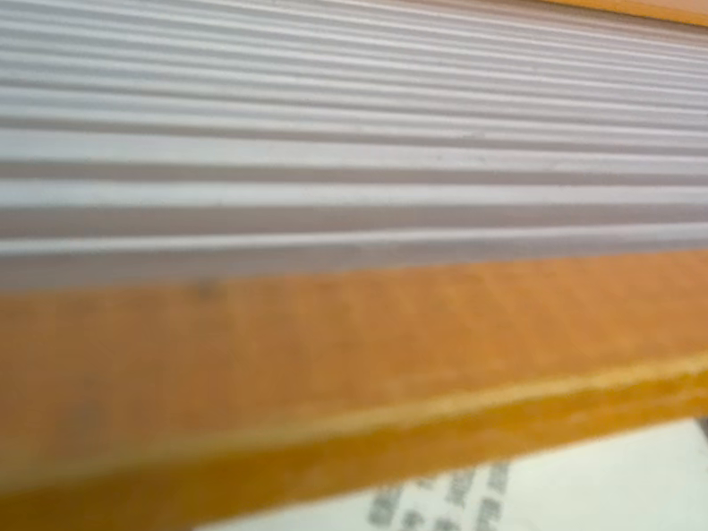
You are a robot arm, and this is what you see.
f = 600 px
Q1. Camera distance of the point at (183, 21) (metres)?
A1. 0.104

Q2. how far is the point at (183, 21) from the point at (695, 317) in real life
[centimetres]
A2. 8.8

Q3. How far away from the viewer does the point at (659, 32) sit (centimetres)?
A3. 15.3

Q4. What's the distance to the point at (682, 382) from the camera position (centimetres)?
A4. 5.6

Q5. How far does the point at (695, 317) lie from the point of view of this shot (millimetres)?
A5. 61

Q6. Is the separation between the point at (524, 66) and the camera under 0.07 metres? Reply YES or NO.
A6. NO

